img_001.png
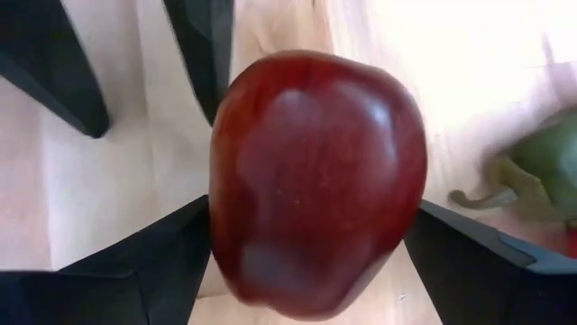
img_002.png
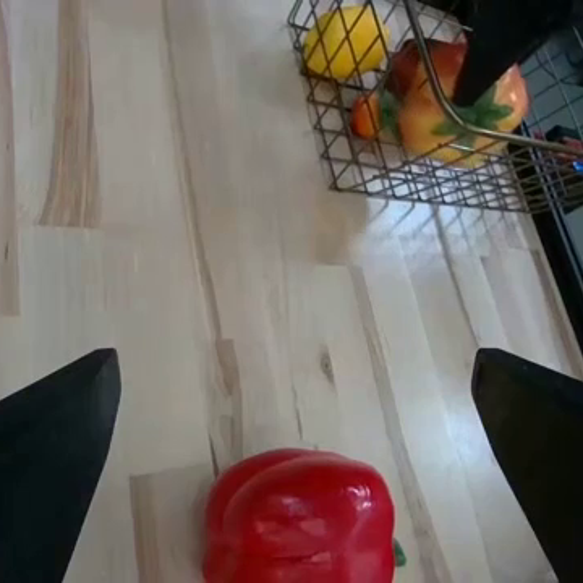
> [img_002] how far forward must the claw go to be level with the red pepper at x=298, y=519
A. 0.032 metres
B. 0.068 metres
B
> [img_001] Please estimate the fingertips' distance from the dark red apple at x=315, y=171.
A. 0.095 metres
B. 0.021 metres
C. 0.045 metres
C
